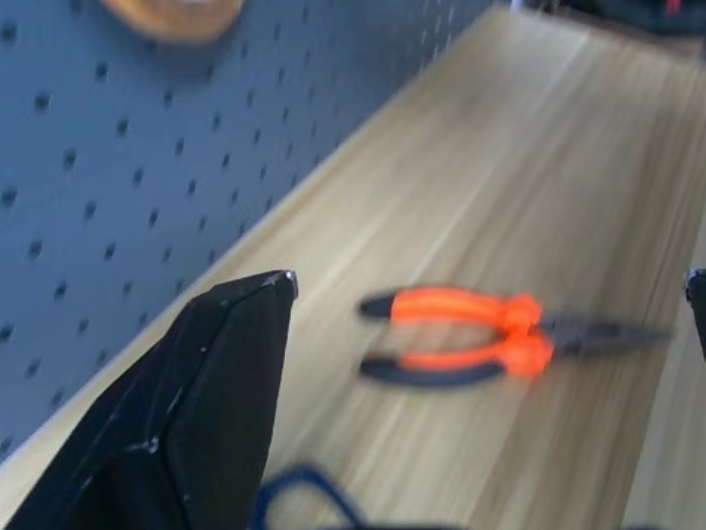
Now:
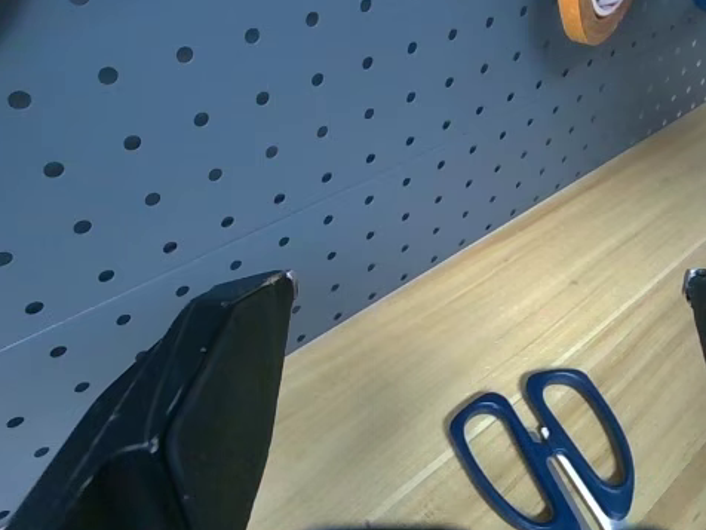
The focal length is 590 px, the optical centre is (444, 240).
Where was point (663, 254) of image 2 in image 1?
[410, 254]
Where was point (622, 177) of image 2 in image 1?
[354, 167]
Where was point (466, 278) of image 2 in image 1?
hidden
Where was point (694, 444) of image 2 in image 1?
[473, 487]
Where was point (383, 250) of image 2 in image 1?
[13, 369]
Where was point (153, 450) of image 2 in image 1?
on the gripper
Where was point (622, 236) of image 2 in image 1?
[360, 244]
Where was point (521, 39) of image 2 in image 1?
[120, 41]
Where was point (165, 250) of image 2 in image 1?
out of view
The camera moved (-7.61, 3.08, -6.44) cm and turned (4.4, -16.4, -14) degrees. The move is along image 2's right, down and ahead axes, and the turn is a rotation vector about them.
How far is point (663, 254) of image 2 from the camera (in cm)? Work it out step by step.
In image 1: (410, 254)
Lens distortion: small
Without the rotation = (410, 254) rotated by (-4.4, 16.4, 14) degrees = (572, 312)
Parallax in x = 572 - 663 = -91 px
Pixels from centre = 572 - 444 = 128 px
Depth = (focal length * move right - pixels from centre * move ahead) / parallax = (590 * (-7.61) - 128 * (-6.44)) / (-91) = (-4489.9 - (-824.32)) / (-91) = -3665.58 / (-91) = 40.3 cm
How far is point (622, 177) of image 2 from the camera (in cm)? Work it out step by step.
In image 1: (354, 167)
Lens distortion: small
Without the rotation = (354, 167) rotated by (-4.4, 16.4, 14) degrees = (537, 214)
Parallax in x = 537 - 622 = -85 px
Pixels from centre = 537 - 444 = 93 px
Depth = (focal length * move right - pixels from centre * move ahead) / parallax = (590 * (-7.61) - 93 * (-6.44)) / (-85) = (-4489.9 - (-598.92)) / (-85) = -3890.98 / (-85) = 45.8 cm
